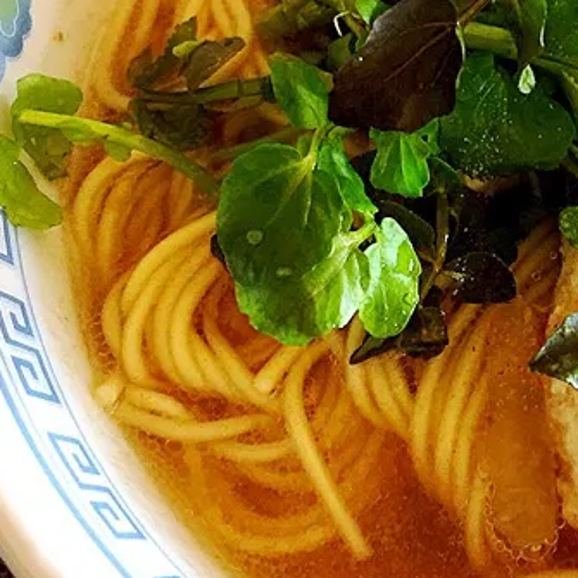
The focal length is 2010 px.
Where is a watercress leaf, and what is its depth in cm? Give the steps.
Pixel: (292, 238)
Edge pixels: (275, 142), (307, 340)
Apparent span = √((307 - 275)² + (340 - 142)²) = 201 px
True span ≈ 2.7 cm
Distance from the camera = focal length · true span / apparent span = 2010 · 2.7 / 201 = 27.0 cm
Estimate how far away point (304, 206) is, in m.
0.273
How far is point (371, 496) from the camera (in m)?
0.317
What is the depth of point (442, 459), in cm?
31.7
